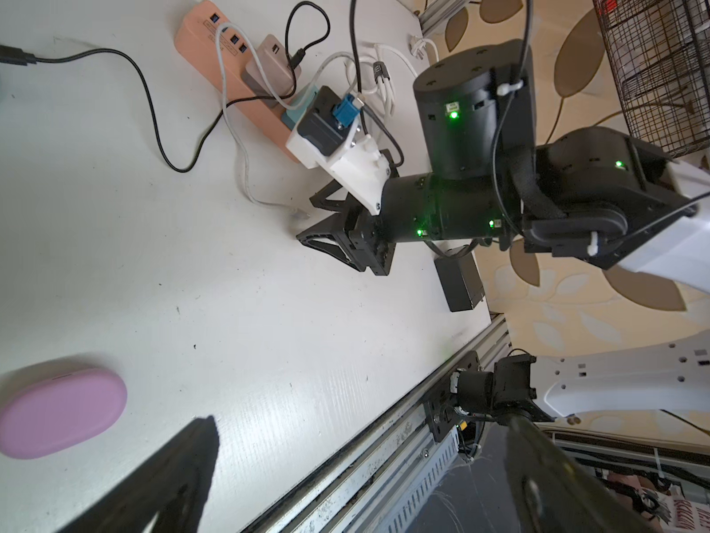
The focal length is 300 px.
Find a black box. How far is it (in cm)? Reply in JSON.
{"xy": [458, 271], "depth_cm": 53.2}
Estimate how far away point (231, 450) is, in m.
0.258
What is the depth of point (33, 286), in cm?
19.3
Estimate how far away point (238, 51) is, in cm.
30.2
